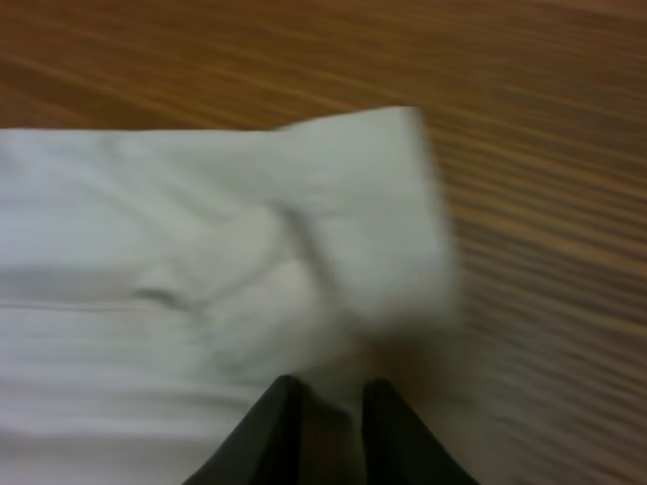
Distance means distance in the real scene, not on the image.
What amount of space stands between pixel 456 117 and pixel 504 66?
2.5 centimetres

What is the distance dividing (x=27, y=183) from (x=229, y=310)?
86 mm

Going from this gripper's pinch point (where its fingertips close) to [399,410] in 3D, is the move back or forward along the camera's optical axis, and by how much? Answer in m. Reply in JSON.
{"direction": "back", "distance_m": 0.020}

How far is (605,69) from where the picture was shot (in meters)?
0.130

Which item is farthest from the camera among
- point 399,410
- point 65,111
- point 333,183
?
point 65,111

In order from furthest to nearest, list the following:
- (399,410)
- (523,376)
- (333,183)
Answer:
(333,183)
(523,376)
(399,410)

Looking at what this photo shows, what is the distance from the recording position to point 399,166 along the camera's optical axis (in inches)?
5.01

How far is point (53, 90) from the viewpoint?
159 millimetres

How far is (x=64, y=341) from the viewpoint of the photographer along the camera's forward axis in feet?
0.400

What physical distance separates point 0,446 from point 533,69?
184 millimetres

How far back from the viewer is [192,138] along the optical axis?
0.465 ft

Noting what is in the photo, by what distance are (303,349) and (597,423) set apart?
0.228ft

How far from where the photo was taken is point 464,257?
115 millimetres

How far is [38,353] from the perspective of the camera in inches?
4.79

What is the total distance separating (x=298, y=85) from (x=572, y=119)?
0.277ft

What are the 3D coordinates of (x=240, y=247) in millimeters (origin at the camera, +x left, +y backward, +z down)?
(23, -123, 1)

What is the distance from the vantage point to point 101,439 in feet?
0.362

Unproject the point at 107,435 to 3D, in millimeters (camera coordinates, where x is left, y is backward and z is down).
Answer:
(55, -111, 49)

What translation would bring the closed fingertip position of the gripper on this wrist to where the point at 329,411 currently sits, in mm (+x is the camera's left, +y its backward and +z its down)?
(0, -10, 6)

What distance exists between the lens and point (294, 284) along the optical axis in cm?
11.7

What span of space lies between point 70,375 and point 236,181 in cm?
7.0

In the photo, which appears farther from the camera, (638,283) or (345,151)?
(345,151)

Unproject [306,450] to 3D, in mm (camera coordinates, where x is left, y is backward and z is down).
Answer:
(4, -103, 49)

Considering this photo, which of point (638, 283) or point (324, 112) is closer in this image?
point (638, 283)

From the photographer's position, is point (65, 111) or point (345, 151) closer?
point (345, 151)

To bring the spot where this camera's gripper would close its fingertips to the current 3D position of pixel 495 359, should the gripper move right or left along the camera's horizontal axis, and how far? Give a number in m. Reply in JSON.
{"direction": "right", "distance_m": 0.040}

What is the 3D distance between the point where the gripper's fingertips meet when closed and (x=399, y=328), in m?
0.027
